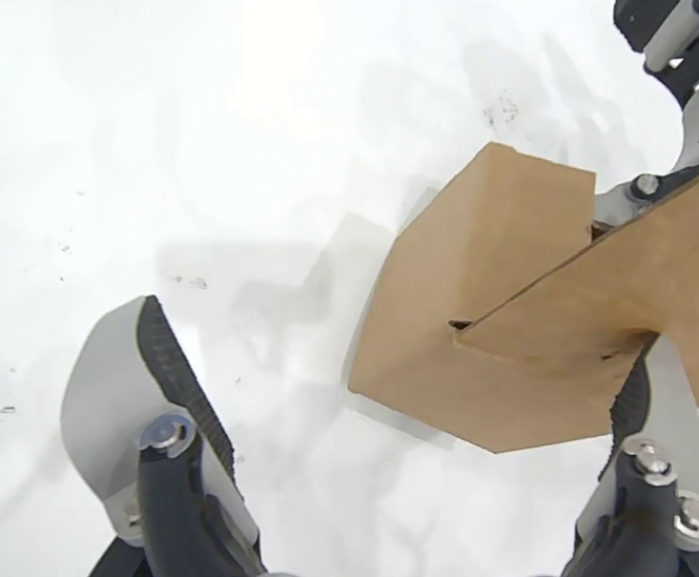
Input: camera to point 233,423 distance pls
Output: About 20.1 centimetres from the camera.
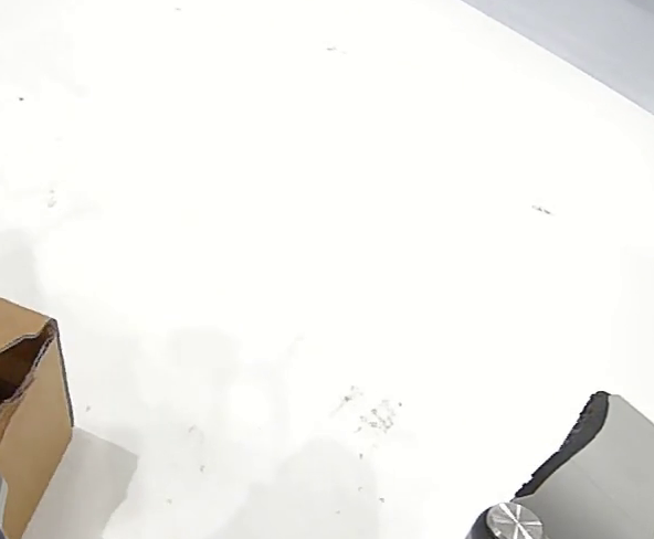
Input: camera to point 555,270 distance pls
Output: About 29.4 centimetres from the camera.
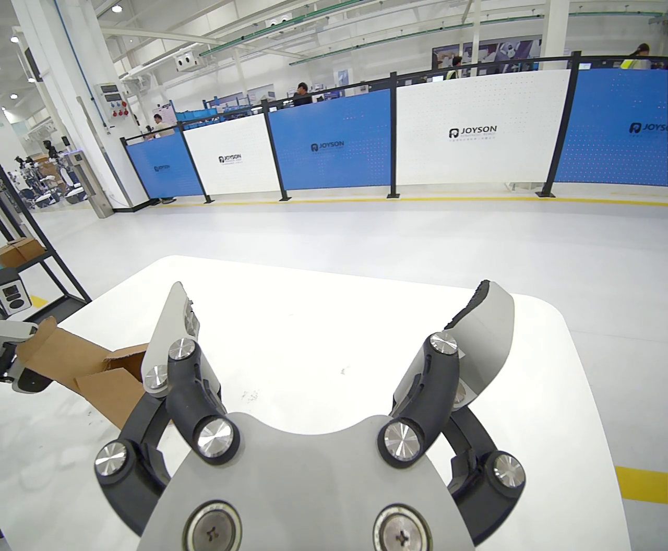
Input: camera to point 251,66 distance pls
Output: About 449.5 centimetres from the camera.
